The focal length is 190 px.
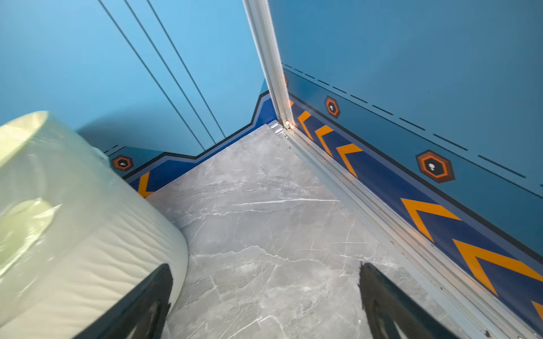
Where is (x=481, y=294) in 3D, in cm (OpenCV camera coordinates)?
(29.4, 16.4, 25.9)

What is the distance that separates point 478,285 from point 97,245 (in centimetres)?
50.0

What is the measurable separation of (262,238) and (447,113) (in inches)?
12.63

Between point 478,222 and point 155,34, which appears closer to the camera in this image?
point 478,222

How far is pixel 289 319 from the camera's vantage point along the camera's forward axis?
0.925 ft

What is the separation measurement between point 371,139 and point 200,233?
0.386 meters

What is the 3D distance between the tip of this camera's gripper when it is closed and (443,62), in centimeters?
22.8

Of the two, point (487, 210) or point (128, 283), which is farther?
point (128, 283)

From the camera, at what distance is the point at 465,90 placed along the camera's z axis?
0.170 metres

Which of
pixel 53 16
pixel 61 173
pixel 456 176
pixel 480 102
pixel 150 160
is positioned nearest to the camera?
pixel 480 102

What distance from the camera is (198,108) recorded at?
515 mm

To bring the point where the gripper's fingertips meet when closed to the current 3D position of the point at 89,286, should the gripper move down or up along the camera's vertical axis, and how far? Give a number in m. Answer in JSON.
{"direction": "down", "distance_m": 0.081}

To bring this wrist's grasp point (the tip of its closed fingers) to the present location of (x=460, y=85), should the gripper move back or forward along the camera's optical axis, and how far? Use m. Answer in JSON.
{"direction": "forward", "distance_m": 0.075}

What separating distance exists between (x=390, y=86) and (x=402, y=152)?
9.0 centimetres

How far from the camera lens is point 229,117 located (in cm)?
56.7

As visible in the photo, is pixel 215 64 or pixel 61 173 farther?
pixel 215 64

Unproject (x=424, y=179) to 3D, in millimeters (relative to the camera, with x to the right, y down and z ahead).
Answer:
(217, 18, 259)

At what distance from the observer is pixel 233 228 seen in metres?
0.407

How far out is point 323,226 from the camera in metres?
0.353

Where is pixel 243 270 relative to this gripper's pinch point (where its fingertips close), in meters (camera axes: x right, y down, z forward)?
(-0.040, 0.128, 0.250)

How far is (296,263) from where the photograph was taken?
32.6cm

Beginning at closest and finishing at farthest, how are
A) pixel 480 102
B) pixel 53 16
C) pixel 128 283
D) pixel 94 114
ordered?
1. pixel 480 102
2. pixel 128 283
3. pixel 53 16
4. pixel 94 114

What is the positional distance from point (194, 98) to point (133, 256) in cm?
36.5

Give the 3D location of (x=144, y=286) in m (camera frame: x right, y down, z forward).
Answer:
(-0.049, 0.046, 0.077)

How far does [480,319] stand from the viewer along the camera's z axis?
244 mm

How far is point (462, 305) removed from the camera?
0.255 meters
